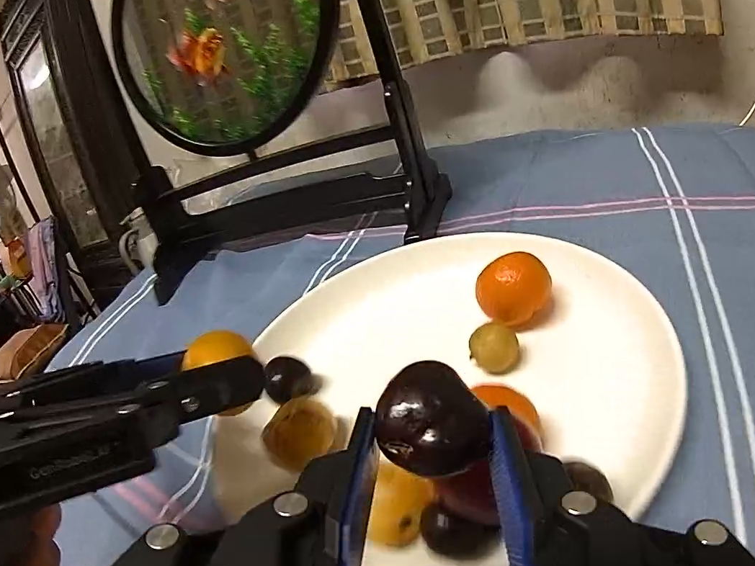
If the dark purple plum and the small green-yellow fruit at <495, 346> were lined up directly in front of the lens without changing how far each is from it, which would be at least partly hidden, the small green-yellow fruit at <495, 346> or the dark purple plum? the small green-yellow fruit
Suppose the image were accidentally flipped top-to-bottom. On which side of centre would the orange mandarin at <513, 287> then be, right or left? right
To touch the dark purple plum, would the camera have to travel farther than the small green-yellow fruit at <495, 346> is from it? no
